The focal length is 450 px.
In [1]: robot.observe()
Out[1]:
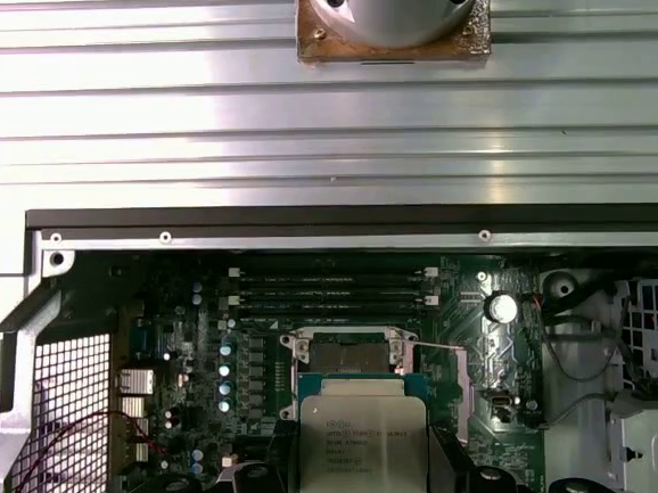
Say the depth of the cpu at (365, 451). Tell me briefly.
Somewhere near 14.4 centimetres.
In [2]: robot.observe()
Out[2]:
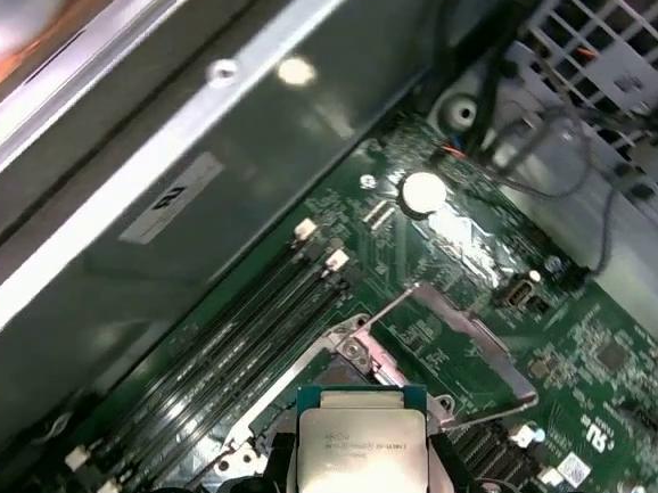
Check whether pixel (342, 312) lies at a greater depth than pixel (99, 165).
Yes.
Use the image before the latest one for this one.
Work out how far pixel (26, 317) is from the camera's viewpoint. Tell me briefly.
Pixel (26, 317) sits about 21.0 centimetres away.
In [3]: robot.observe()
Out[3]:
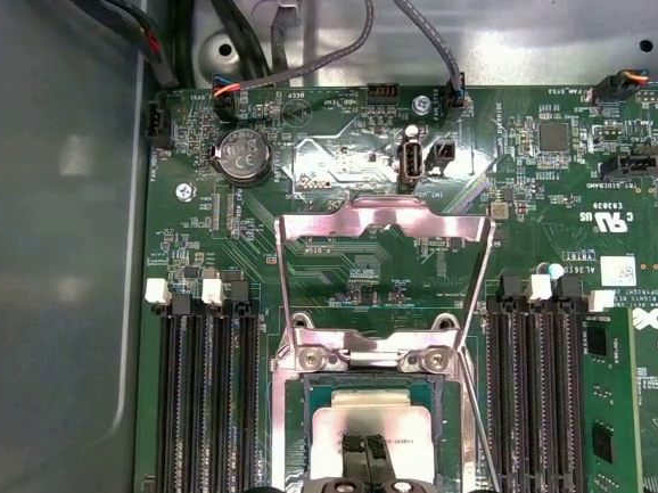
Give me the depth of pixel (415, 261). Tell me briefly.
It's about 17.3 centimetres away.
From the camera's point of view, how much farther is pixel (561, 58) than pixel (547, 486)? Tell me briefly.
3.9 centimetres, approximately.
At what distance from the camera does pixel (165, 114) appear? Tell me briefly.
About 18.1 centimetres from the camera.
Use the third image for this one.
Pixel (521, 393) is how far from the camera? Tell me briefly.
Approximately 16.2 centimetres.
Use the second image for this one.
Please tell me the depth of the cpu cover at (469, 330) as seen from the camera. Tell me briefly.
Looks like 21.7 centimetres.
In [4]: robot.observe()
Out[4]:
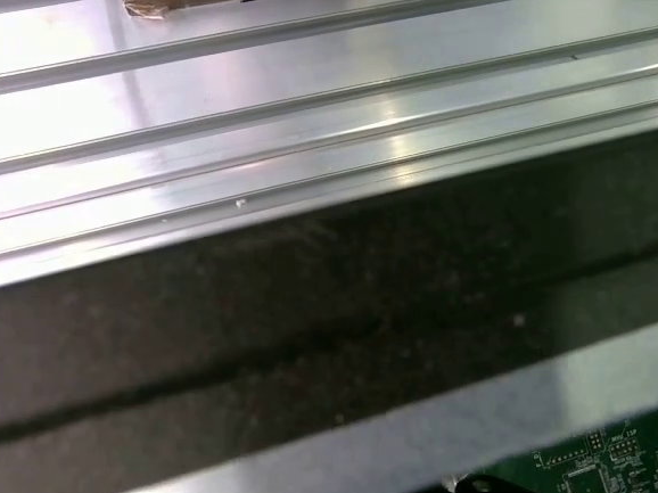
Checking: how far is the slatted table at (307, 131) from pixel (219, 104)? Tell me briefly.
Around 4.3 centimetres.
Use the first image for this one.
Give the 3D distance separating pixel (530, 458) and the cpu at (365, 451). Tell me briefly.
About 23.8 centimetres.
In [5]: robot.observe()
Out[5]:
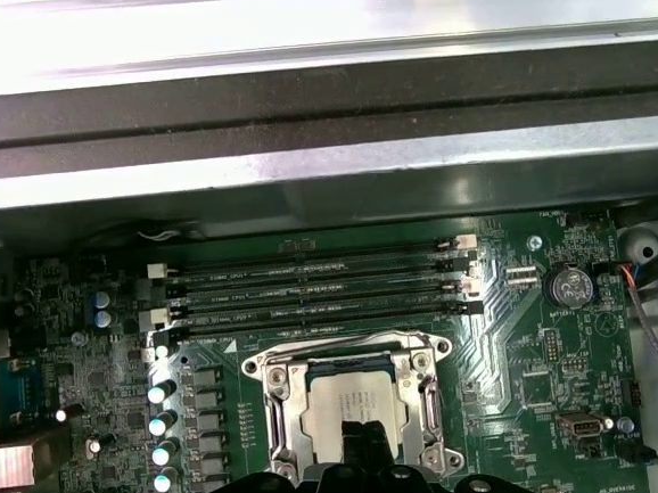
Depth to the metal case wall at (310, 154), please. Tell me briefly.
The camera is 7.5 centimetres from the metal case wall at (310, 154).
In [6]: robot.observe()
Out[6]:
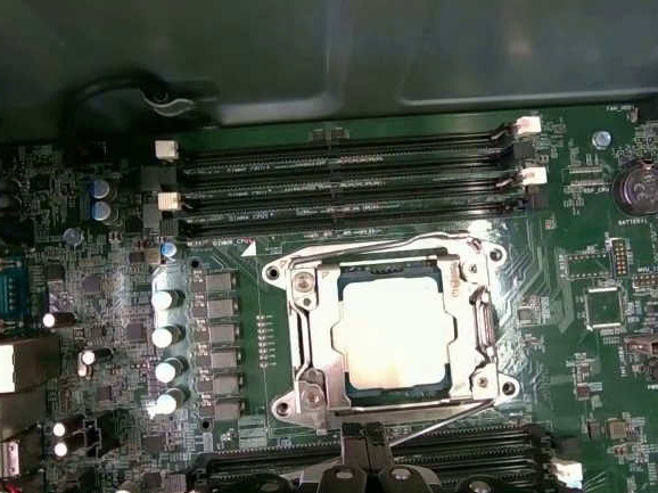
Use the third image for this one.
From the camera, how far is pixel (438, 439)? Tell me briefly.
The camera is 16.1 centimetres from pixel (438, 439).
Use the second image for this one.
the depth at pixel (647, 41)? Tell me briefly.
17.9 centimetres from the camera.
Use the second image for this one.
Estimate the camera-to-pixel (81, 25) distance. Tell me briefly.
I'd estimate 25.4 centimetres.
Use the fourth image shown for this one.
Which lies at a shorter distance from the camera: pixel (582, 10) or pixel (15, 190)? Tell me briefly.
Pixel (15, 190), it seems.
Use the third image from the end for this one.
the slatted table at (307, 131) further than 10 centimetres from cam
Yes.
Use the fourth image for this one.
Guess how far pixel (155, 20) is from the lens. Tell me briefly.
21.4 centimetres, roughly.
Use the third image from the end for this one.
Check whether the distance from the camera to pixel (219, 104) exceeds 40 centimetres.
No.
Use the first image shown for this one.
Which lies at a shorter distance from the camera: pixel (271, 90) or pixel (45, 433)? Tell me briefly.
Pixel (45, 433) is in front.
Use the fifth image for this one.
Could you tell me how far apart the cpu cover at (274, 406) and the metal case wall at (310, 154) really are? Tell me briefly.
Straight line: 16.6 centimetres.
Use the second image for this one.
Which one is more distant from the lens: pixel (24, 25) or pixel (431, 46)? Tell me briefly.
Pixel (24, 25) is more distant.
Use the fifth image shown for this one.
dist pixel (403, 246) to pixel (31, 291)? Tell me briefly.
About 18.3 centimetres apart.
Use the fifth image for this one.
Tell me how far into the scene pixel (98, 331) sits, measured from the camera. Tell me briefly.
About 21.7 centimetres.
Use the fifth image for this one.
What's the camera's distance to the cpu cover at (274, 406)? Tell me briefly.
Looks like 21.2 centimetres.
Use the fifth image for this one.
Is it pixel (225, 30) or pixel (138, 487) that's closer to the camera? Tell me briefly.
Pixel (138, 487) is the nearer one.
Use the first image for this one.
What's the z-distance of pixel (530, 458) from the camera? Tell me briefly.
The camera is 32.0 centimetres from pixel (530, 458).
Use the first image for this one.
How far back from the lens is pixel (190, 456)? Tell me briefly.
Approximately 32.5 centimetres.
